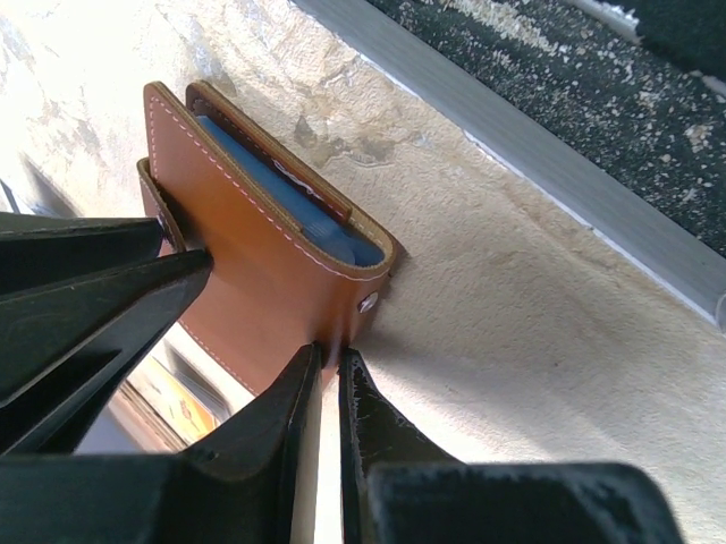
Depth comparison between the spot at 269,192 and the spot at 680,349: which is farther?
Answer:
the spot at 269,192
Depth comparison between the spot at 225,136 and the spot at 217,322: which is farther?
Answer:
the spot at 217,322
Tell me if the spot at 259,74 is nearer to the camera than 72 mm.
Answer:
no
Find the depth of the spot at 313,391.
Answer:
about 111 mm
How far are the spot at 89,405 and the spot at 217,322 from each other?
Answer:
about 52 mm
